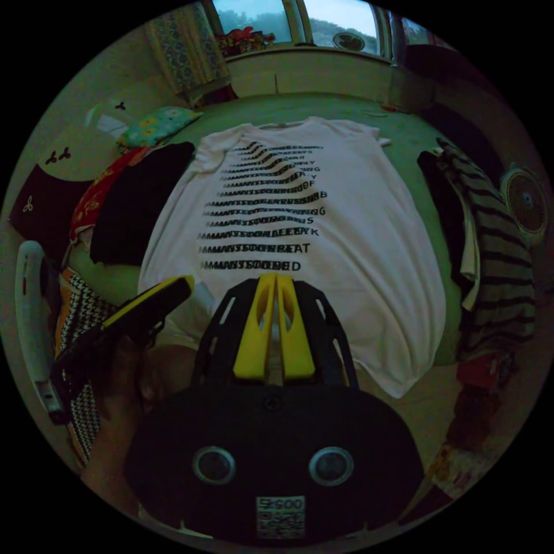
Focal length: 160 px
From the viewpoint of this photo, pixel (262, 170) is 13.5 in away.
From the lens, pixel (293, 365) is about 2.5 in away.
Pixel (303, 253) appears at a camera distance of 10.0 in.
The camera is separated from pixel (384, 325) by 8.0 in.
